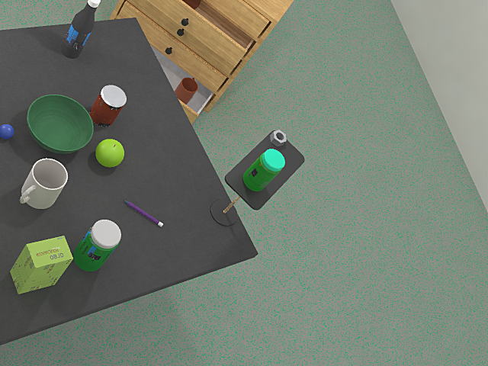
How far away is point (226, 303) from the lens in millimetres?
2911

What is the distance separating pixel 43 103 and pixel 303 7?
2.11 m

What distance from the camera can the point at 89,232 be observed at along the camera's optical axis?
1935mm

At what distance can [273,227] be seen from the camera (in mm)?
3193

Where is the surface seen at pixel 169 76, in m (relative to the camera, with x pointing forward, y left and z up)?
(3.307, 0.308, 0.441)

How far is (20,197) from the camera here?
6.482ft

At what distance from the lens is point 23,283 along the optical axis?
187.4 centimetres

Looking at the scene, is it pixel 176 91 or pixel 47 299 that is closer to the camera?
pixel 47 299

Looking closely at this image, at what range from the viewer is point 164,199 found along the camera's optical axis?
225.3 centimetres

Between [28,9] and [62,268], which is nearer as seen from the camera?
[62,268]

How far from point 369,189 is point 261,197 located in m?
1.58

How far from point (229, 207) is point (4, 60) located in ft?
2.47

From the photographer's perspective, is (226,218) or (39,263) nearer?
(39,263)

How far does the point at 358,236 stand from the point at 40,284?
1766 millimetres

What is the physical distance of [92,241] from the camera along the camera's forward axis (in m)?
1.93

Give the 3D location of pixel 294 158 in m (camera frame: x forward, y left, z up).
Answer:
(2.197, -0.140, 0.066)

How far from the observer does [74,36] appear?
2.27m
